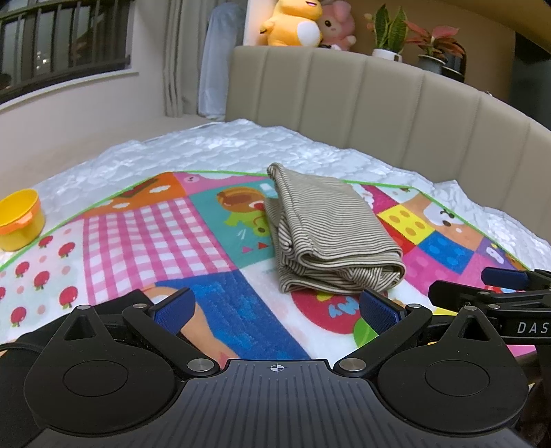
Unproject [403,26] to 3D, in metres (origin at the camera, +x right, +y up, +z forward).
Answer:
(0.495, 0.785, 0.681)

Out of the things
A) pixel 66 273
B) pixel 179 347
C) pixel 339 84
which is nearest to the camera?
pixel 179 347

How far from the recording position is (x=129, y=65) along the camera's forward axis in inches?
44.57

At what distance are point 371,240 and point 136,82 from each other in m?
1.612

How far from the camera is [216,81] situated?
1397mm

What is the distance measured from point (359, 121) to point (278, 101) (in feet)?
0.975

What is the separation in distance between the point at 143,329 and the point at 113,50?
170.8 cm

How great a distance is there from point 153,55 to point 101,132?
572 millimetres

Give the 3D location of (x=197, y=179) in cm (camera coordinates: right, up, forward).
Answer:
(-15.0, 9.4, 47.4)

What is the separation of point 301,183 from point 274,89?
65.0cm

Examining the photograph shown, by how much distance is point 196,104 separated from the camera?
1.509 m

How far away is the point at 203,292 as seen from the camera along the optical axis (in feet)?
0.850

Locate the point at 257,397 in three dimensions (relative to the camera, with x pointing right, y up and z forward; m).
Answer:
(-0.004, -0.036, 0.047)

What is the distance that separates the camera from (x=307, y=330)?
0.817 ft

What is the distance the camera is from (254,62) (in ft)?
2.695

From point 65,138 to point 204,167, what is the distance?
1.158 metres

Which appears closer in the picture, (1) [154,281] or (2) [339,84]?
(1) [154,281]

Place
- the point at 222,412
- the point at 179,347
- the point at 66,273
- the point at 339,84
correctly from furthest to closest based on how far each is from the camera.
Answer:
the point at 339,84, the point at 66,273, the point at 179,347, the point at 222,412

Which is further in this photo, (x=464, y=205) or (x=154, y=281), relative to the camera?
(x=464, y=205)

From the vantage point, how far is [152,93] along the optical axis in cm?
135.0

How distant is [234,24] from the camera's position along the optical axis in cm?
118.2

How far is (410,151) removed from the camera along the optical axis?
2.207ft

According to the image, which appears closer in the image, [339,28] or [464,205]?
[464,205]
